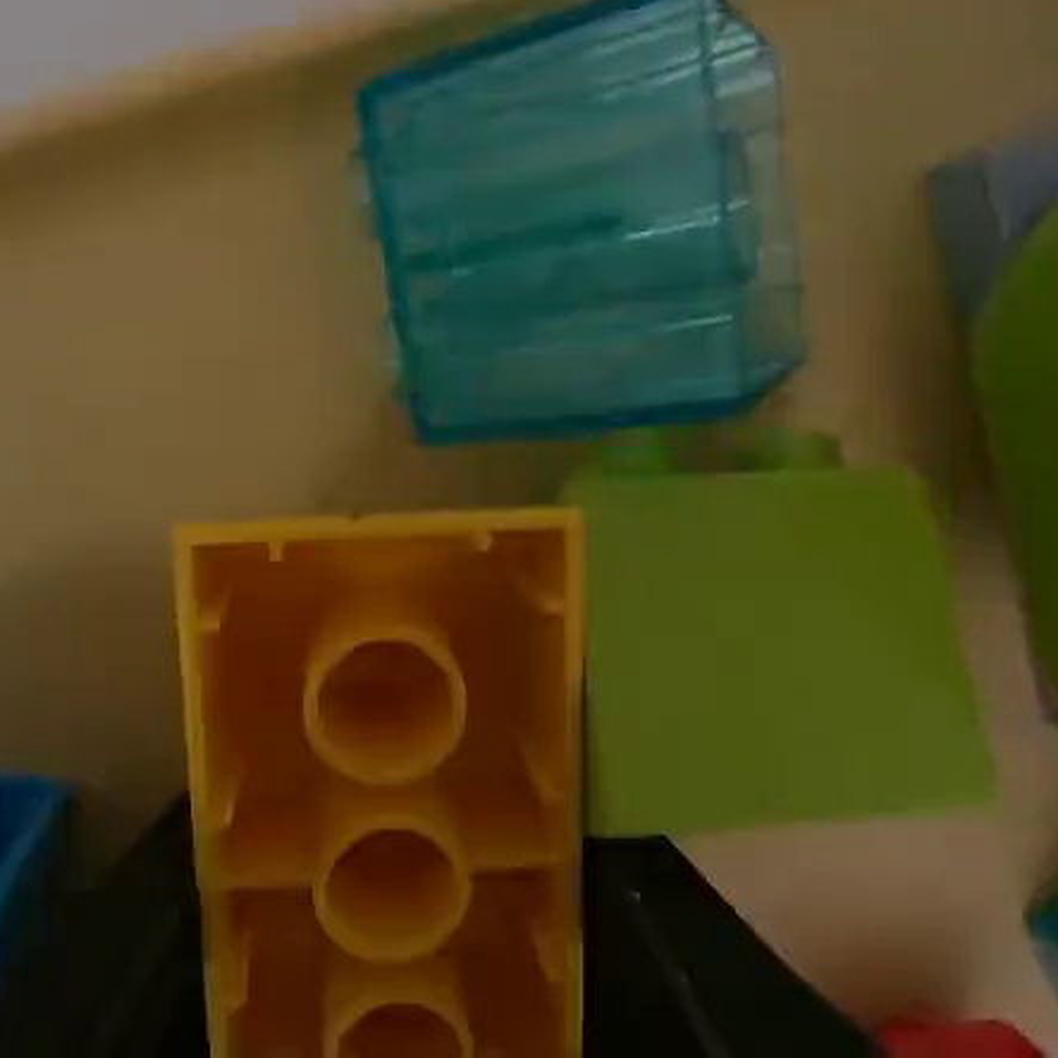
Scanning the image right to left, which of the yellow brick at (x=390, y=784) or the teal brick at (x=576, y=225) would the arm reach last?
the yellow brick

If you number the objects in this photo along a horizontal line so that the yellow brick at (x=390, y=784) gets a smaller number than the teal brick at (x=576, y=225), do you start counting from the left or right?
left

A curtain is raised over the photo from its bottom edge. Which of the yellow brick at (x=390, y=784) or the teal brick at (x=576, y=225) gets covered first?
the yellow brick

